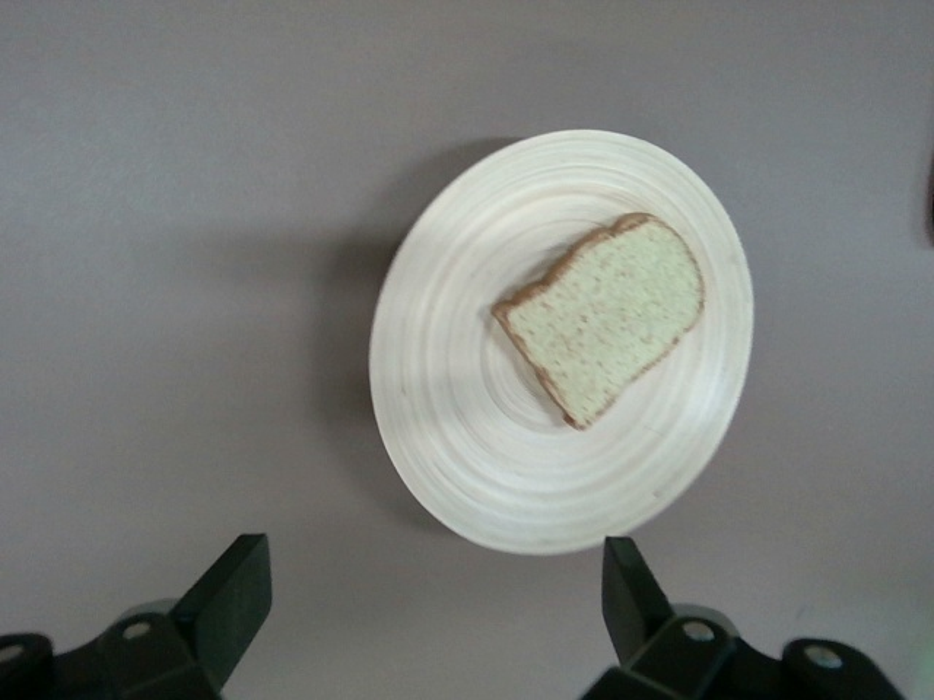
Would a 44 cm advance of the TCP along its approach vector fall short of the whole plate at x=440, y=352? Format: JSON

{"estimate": false}

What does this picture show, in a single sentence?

It shows a slice of bread on a round, pale plate, seen from above with a black gripper's fingers at the bottom.

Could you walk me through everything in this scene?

A slice of bread with a brown crust lies on a round, whitish plate patterned with concentric rings. The plate rests on a plain grey surface and casts a soft shadow to its left. Two black gripper fingers reach in from the bottom, and a bit of something dark shows at the right edge.

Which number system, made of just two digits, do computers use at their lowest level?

Binary

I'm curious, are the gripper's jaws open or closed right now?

The gripper is open.

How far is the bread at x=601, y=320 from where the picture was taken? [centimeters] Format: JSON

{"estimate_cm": 41.1}

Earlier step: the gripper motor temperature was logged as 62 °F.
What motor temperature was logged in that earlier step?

62 °F

